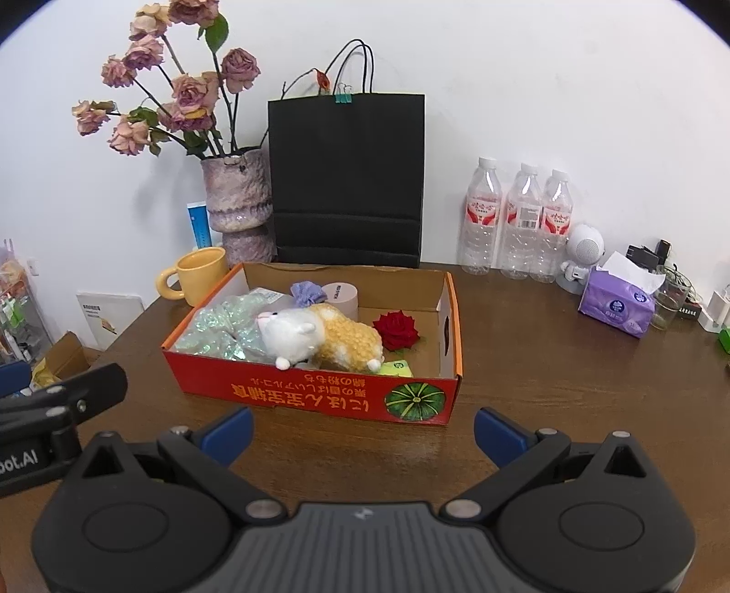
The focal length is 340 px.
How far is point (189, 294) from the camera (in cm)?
53.5
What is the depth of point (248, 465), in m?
0.304
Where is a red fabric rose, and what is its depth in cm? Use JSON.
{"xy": [396, 328], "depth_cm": 43.4}
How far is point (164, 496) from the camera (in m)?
0.053
